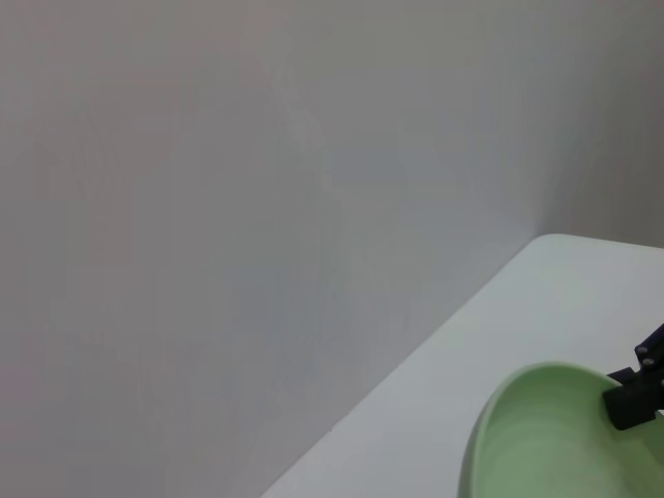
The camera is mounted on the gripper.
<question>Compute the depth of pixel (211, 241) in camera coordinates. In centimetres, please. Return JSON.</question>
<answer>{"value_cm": 50.9}</answer>
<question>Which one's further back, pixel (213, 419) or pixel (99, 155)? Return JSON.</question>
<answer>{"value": "pixel (213, 419)"}</answer>
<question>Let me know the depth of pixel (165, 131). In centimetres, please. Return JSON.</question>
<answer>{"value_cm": 45.4}</answer>
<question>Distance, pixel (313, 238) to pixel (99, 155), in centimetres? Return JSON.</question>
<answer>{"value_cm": 22.7}</answer>
